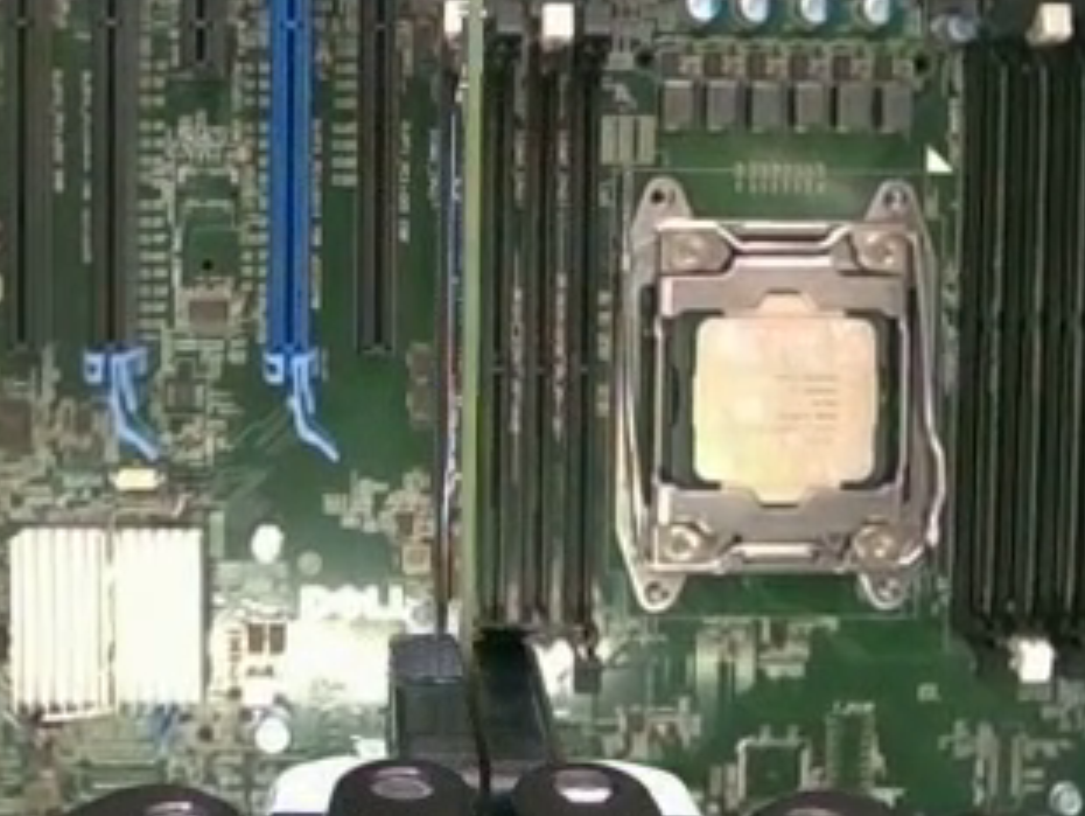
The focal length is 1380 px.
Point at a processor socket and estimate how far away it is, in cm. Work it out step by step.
Pixel: (775, 351)
Opposite edges: (780, 222), (780, 572)
Size in the image = 572 − 222 = 350 px
Real size ≈ 8.3 cm
Distance = focal length × real size ÷ size in the image = 1380 × 8.3 ÷ 350 = 32.7 cm
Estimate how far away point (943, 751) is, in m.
0.33
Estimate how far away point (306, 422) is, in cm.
32.0
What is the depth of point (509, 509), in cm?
32.7
